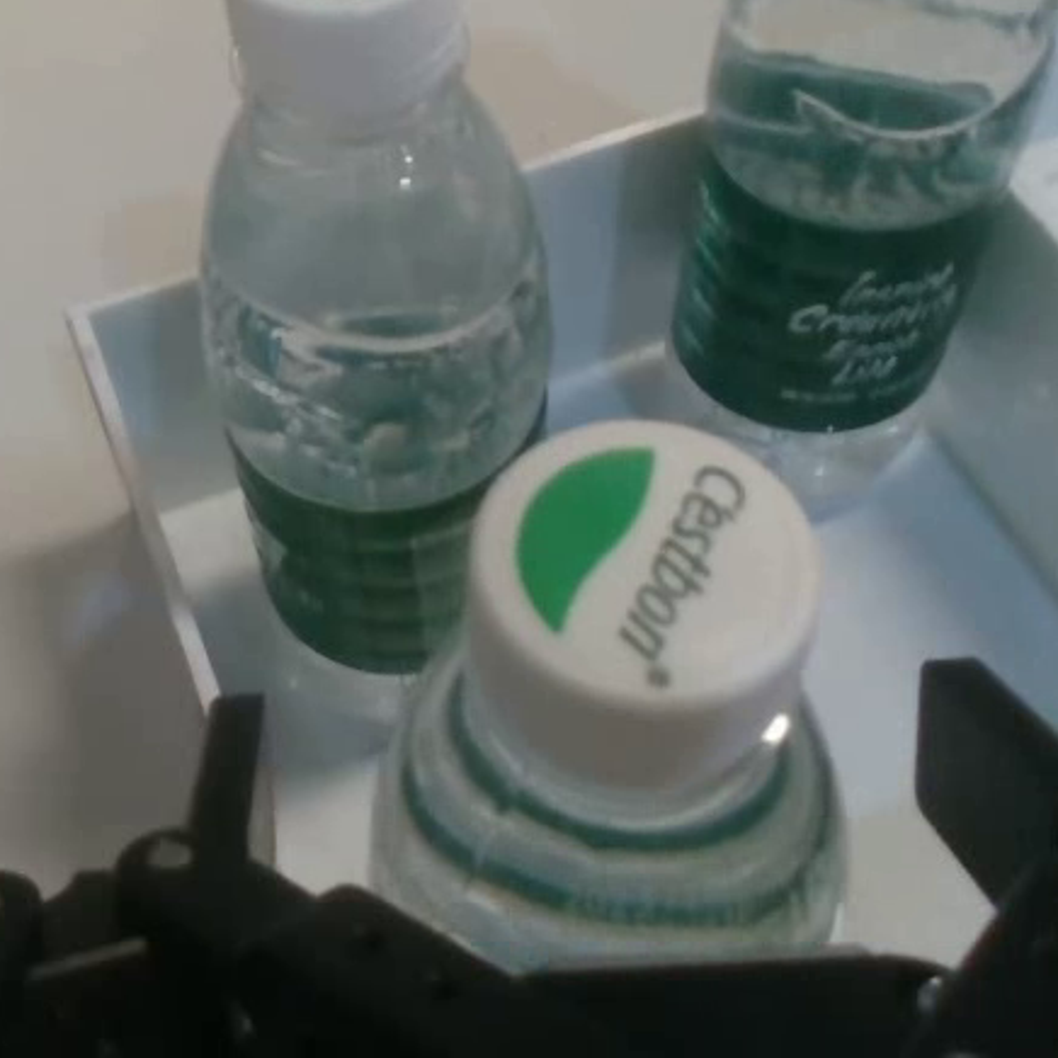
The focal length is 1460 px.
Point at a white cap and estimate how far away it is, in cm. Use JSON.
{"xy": [646, 571], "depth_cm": 13.2}
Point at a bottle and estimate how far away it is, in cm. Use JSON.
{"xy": [610, 785], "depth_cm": 14.0}
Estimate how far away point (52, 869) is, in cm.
31.8
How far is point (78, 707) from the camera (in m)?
0.341
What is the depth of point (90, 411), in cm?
39.5
